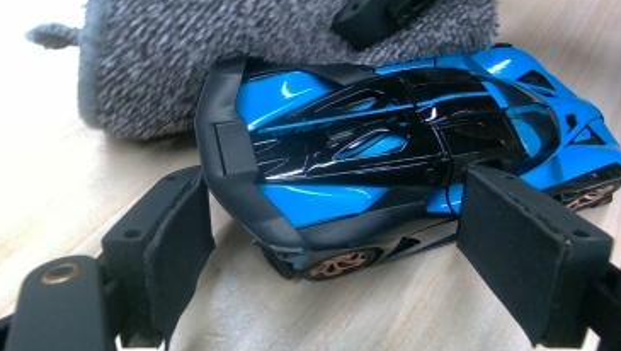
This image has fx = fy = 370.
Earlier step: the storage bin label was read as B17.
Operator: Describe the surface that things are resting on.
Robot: It is a light surface with a pale wood-grain look.
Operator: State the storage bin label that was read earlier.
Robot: B17
Operator: Range to the spot at column 242, row 89? Report lengths in cm. Leave out the unit.
Robot: 10.0
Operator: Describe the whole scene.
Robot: A shiny blue and black toy sports car sits on a pale wood-grain surface, with black gripper jaws in the foreground. Behind it is a fuzzy grey cloth-like item with a black object resting on it.
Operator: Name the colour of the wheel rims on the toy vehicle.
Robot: Copper or bronze
